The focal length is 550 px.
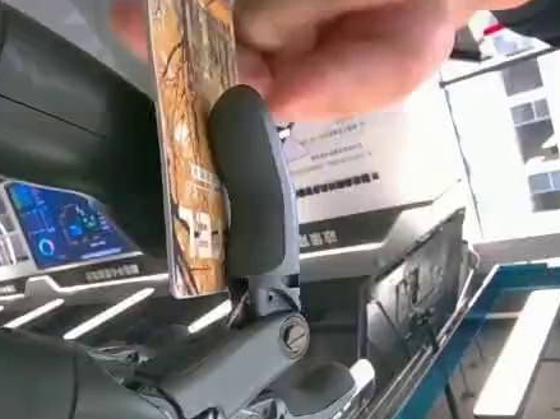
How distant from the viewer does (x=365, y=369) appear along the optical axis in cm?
294.7

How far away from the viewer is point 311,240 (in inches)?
249.90

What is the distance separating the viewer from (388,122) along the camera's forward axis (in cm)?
554.3

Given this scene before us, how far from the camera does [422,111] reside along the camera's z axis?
18.264 ft

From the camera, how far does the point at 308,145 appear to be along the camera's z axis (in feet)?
19.713

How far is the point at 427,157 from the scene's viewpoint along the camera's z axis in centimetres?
550.8

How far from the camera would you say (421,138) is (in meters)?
5.482

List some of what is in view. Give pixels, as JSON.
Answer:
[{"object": "card", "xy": [190, 106]}]
